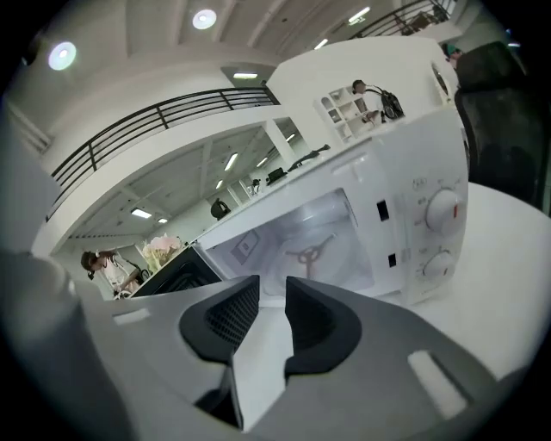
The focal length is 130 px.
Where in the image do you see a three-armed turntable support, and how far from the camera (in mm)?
(316, 252), 340 mm

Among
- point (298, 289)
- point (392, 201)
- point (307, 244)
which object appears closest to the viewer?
point (298, 289)

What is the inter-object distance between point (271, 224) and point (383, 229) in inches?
14.84

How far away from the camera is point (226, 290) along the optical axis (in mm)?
77

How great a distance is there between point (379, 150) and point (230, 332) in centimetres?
18.8

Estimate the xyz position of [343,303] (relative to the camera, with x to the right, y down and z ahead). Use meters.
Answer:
(0.038, 0.049, 0.063)

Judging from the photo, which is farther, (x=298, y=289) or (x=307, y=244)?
(x=307, y=244)

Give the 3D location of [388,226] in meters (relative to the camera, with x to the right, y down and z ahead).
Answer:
(0.129, 0.010, 0.123)

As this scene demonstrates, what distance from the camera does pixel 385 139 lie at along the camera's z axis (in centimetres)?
8.5

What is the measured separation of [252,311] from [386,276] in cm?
19.8

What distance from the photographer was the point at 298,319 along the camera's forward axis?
0.084 metres

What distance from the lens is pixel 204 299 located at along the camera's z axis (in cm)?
6.3

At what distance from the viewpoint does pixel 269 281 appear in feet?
1.118

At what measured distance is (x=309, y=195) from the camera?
134mm

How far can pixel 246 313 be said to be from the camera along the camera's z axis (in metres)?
0.089

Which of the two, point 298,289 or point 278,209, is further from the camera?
point 278,209

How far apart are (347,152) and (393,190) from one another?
6.3cm

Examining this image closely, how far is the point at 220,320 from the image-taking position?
62mm
